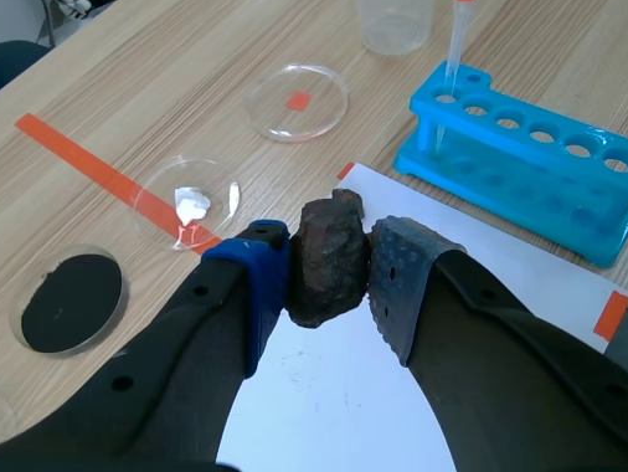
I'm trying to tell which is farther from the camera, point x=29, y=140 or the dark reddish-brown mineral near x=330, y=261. Farther: point x=29, y=140
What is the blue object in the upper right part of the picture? It is a blue plastic rack with a row of round holes for holding tubes.
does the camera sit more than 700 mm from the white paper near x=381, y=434 No
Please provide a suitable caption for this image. A two-jawed gripper works at a wooden table set with laboratory items.
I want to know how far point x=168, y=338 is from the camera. Around 85 mm.
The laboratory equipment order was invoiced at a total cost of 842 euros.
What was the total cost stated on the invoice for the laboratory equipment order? The total cost stated was 842 euros.
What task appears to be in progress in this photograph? A gripper appears to be handling a dark, rock-like sample above a table.
